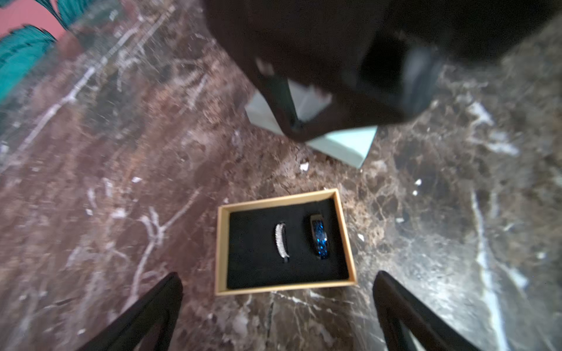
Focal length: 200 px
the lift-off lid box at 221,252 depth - 123 millimetres
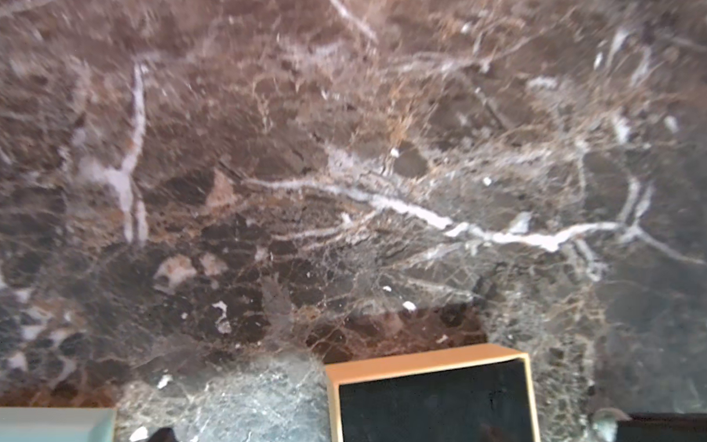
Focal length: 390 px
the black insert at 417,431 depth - 152 millimetres
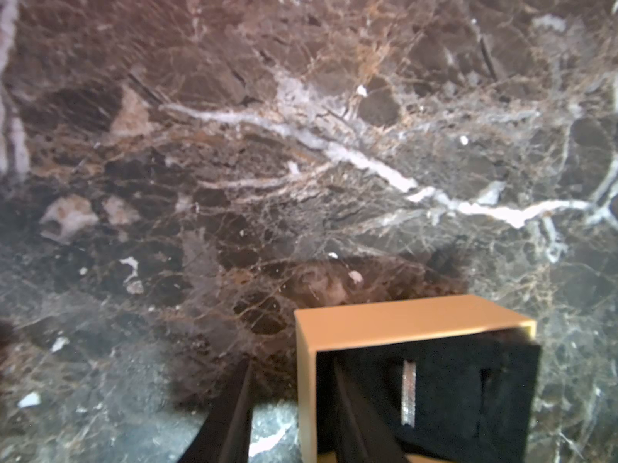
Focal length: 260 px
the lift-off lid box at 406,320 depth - 93 millimetres
